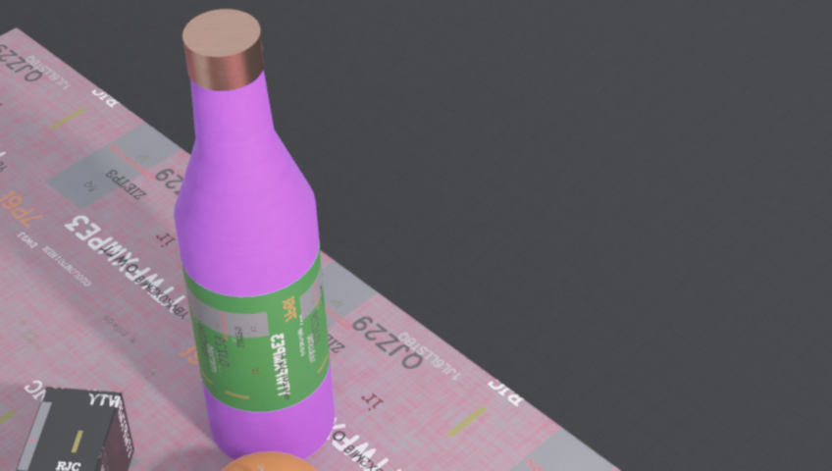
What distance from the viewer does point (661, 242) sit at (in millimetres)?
2039

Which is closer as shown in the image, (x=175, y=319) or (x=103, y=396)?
(x=103, y=396)

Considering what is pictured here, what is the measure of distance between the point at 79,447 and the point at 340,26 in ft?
5.32

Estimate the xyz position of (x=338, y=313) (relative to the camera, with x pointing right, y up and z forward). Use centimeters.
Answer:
(-3.9, -3.9, 88.8)

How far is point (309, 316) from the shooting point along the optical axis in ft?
2.51

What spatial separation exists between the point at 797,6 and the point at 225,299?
175.0 centimetres

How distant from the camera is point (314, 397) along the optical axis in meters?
0.80

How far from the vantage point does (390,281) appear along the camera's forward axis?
200.7 cm

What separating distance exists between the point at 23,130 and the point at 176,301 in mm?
170

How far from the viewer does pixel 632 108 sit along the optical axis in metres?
2.21

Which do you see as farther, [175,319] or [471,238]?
[471,238]

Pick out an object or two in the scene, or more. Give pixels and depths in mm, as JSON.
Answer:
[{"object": "bottle", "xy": [250, 254], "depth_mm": 722}]

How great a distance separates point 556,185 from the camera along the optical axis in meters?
2.11

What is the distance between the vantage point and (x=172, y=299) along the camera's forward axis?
899 mm

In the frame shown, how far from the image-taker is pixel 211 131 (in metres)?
0.70

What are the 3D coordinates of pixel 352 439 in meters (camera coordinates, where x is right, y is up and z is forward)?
(-0.030, -0.096, 0.830)

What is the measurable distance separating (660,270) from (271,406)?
1266 mm

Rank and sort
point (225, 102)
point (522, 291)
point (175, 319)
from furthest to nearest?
1. point (522, 291)
2. point (175, 319)
3. point (225, 102)
